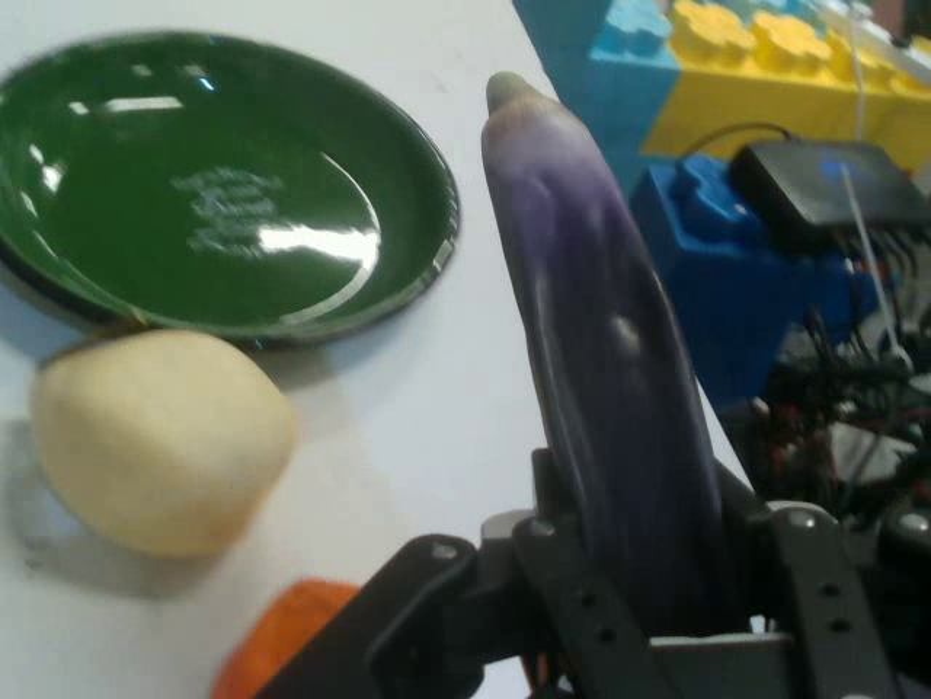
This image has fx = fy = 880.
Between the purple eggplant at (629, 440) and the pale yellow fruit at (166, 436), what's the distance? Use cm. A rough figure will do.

About 18 cm, straight-line.

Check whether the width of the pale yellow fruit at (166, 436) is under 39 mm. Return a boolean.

false

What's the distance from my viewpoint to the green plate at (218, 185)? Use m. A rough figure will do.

The depth is 0.45 m.

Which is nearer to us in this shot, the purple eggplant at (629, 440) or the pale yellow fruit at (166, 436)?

The purple eggplant is closer to the camera.

